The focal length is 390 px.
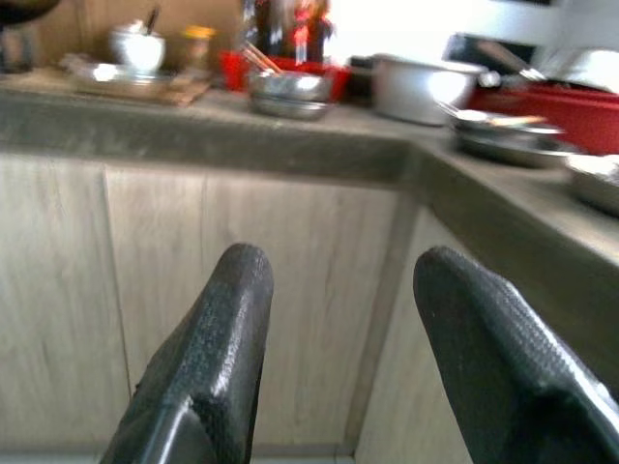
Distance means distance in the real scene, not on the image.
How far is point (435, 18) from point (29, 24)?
99.6cm

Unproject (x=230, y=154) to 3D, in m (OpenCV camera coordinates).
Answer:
(-0.123, -0.114, 0.618)

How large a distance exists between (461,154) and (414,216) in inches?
5.10

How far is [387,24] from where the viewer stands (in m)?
1.09

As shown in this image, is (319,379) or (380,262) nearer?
(380,262)

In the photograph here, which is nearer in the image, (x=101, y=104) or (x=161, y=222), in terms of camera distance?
(x=101, y=104)

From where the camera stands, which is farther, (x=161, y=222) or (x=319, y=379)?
(x=319, y=379)

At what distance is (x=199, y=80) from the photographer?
95.3 centimetres

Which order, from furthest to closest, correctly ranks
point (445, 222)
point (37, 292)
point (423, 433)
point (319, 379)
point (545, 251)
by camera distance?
point (319, 379) > point (37, 292) > point (423, 433) > point (445, 222) > point (545, 251)

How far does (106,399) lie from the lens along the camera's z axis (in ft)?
2.75

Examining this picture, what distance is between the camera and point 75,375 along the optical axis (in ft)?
2.63

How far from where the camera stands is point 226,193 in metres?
0.64

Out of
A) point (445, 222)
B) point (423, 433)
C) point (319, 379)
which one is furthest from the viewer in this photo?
point (319, 379)

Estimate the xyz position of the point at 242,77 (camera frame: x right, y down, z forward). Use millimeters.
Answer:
(-152, -341, 898)

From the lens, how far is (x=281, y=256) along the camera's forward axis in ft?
2.31

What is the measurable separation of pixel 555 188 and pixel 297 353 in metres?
0.56

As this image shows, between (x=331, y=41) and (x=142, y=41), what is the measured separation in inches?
17.53

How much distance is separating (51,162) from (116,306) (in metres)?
0.28

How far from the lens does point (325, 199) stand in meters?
0.66

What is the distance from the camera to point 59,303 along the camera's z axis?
716 mm

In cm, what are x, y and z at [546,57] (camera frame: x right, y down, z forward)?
(68.7, -48.9, 112.8)

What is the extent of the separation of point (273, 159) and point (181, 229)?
199 millimetres

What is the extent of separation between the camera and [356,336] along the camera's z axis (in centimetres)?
80.7
